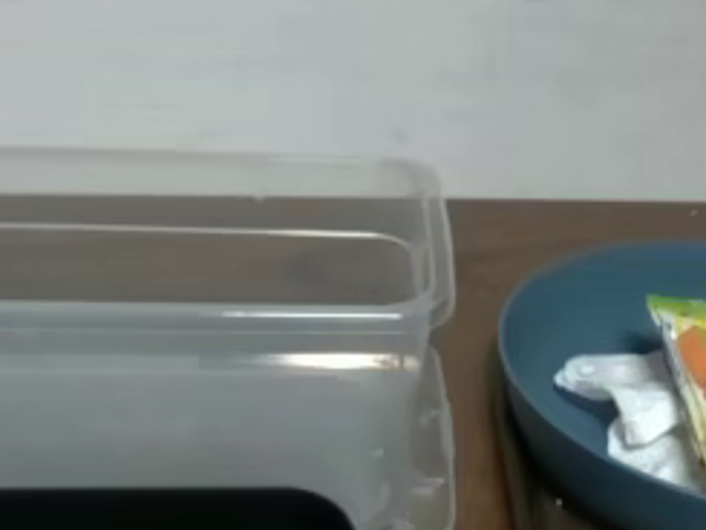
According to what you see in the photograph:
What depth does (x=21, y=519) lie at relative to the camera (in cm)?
30.8

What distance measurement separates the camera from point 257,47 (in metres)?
0.58

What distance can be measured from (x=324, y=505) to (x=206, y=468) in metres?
0.05

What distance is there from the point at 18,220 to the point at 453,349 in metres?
0.20

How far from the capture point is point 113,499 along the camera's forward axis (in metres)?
0.30

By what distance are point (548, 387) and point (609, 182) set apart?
0.25 meters

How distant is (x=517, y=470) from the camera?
1.208 ft

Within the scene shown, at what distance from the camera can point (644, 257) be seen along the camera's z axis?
446 millimetres

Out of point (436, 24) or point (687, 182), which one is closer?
point (436, 24)

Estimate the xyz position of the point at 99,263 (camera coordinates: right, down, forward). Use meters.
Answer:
(-0.111, 0.000, 0.431)

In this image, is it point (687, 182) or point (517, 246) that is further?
point (687, 182)

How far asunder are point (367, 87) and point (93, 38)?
163 mm

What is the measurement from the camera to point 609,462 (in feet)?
1.02

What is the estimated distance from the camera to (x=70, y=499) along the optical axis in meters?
0.30

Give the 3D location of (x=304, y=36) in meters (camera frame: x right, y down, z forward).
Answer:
(-0.027, -0.136, 0.579)

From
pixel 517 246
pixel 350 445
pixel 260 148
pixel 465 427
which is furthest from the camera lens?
pixel 260 148

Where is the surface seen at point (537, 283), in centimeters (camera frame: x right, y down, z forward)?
(8.3, 0.9, 41.5)

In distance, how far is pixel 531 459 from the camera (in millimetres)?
374

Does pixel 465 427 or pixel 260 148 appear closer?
pixel 465 427

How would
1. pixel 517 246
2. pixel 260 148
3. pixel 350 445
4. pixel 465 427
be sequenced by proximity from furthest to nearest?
pixel 260 148 → pixel 517 246 → pixel 465 427 → pixel 350 445

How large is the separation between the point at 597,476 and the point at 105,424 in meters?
0.17

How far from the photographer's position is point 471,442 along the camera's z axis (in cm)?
39.2

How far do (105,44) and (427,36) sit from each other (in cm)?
19.2
